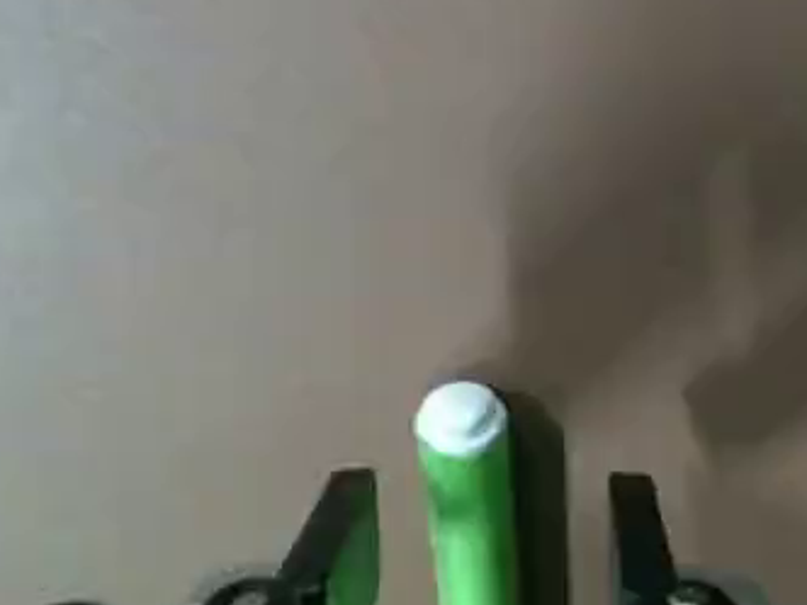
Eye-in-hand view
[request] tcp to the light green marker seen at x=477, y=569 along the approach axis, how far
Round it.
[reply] Close to 1 cm.
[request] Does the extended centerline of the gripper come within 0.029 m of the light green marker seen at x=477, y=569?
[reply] yes
